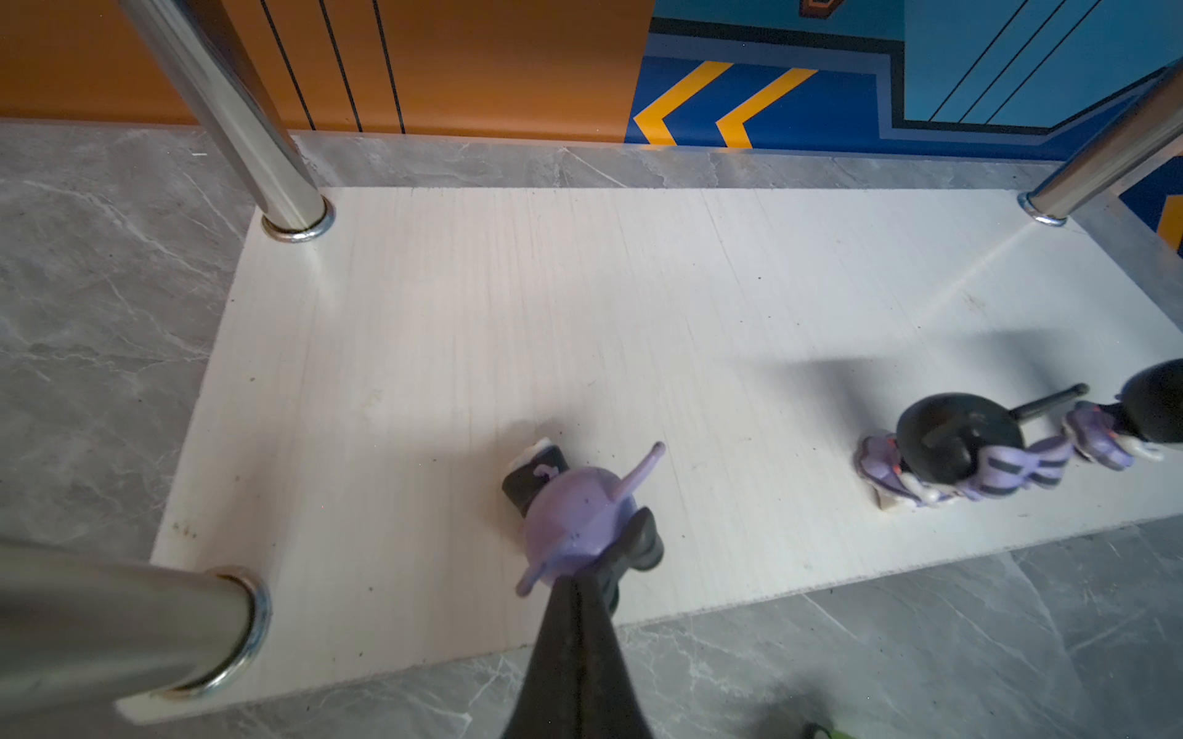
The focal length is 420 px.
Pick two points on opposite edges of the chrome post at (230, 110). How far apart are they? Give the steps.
True span ≈ 2.4 cm
Edges: (205, 127), (264, 89)
Span in pixels = sqrt((264 - 205)^2 + (127 - 89)^2) = 70 px
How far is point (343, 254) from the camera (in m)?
0.191
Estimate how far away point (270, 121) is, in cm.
16.2
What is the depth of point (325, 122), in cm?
35.2
